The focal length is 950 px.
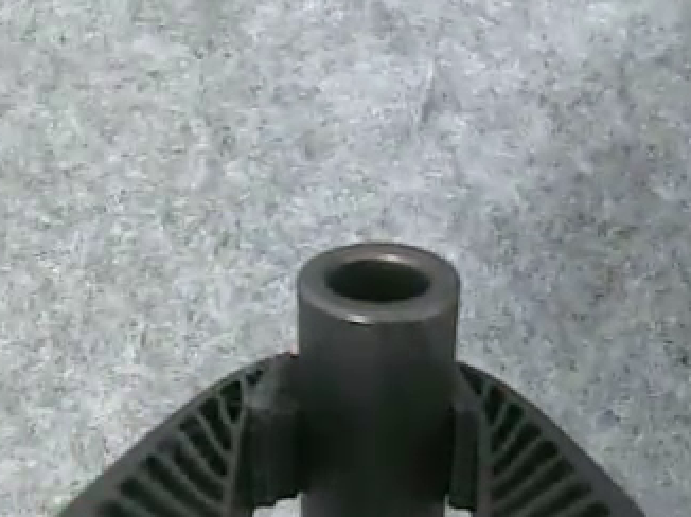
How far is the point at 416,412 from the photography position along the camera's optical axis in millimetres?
116

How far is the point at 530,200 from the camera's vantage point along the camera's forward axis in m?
0.22

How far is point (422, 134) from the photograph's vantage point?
0.23 m

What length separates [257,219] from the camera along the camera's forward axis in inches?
9.21

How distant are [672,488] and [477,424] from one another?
0.334ft

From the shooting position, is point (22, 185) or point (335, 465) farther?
point (22, 185)

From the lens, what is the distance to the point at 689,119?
0.710 feet

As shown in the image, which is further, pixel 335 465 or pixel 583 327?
pixel 583 327

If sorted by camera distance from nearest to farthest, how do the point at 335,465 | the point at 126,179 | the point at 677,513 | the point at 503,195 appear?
the point at 335,465
the point at 677,513
the point at 503,195
the point at 126,179

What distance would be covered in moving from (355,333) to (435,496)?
0.091ft

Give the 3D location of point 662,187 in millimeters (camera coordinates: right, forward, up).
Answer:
(73, 214, 16)

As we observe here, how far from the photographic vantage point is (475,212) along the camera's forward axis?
0.22 meters

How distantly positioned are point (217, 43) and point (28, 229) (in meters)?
0.07

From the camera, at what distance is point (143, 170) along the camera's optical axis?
24.4 centimetres

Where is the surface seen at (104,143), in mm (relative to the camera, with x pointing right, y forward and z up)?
(-61, 248, 29)

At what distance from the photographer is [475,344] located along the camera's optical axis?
0.705 ft

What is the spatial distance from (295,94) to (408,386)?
0.457 feet

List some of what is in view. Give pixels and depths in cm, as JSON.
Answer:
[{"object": "sleeve", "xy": [378, 452], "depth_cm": 11.7}]
